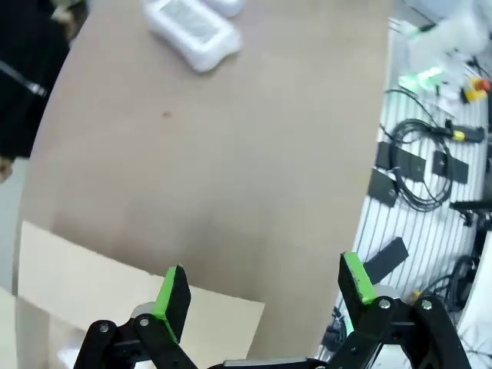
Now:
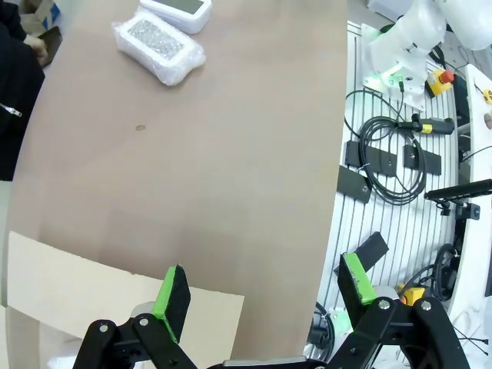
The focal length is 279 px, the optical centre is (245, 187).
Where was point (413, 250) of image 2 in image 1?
[432, 258]
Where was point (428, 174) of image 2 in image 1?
[454, 183]
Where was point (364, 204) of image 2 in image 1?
[389, 207]
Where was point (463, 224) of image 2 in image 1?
[484, 236]
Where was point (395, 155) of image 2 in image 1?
[424, 160]
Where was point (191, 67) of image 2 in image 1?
[224, 53]
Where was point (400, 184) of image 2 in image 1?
[427, 190]
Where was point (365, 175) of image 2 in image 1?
[393, 178]
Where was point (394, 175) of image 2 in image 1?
[422, 181]
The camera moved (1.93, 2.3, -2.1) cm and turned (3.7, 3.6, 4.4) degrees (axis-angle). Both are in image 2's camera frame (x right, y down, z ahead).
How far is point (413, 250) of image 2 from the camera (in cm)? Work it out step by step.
In image 1: (432, 258)
Lens distortion: too large to triangulate
Depth ≈ 66.1 cm
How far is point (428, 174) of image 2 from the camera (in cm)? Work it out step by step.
In image 1: (454, 183)
Lens distortion: too large to triangulate
Depth ≈ 68.9 cm
